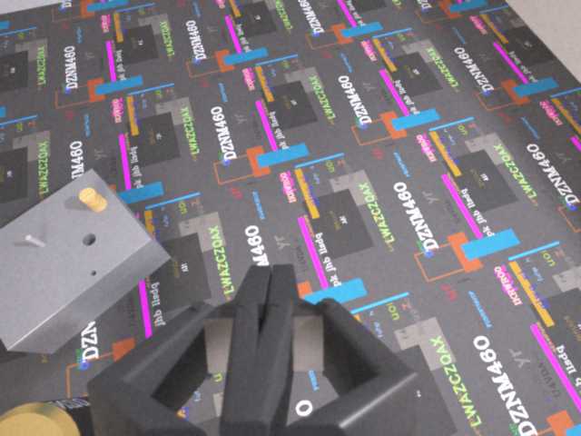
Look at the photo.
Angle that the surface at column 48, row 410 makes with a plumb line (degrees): 45
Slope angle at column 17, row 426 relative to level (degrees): 0
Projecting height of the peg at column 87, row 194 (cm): 1.9
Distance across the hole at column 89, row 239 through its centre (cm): 1.1
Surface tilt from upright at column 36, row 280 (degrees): 90
